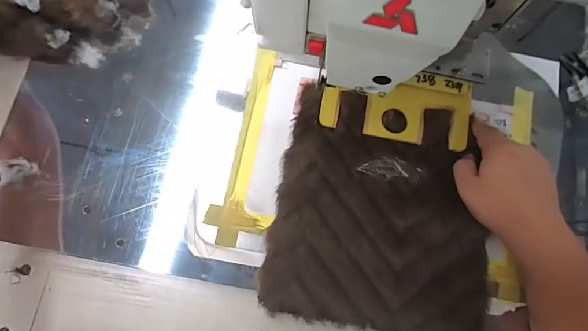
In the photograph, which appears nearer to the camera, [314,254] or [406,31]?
[406,31]

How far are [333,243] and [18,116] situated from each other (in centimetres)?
41.7

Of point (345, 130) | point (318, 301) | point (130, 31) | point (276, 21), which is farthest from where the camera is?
point (130, 31)

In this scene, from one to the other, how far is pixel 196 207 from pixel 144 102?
5.80 inches

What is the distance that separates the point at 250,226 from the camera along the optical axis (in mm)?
390

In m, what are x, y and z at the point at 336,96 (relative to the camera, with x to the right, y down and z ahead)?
(0.052, -0.084, 0.424)

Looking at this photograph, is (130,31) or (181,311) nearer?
(181,311)

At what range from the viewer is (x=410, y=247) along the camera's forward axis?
37.5cm

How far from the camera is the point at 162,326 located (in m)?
0.377

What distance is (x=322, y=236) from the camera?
1.234 ft

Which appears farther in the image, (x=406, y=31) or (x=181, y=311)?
(x=181, y=311)

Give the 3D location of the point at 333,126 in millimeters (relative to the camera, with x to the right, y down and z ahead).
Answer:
(48, -47, 415)

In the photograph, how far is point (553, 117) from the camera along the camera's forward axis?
44.4 cm

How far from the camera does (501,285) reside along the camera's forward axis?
1.241 ft

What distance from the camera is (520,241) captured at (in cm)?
33.3

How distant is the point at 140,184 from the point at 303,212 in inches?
7.56

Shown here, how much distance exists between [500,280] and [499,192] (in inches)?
4.60

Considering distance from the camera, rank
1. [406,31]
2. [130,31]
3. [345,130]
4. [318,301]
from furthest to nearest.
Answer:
[130,31]
[345,130]
[318,301]
[406,31]

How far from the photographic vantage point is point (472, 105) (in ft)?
1.424

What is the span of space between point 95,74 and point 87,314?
1.092ft

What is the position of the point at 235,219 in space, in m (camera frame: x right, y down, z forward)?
(-0.067, 0.062, 0.393)

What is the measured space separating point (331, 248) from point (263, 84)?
0.712 ft

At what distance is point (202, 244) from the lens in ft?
1.272
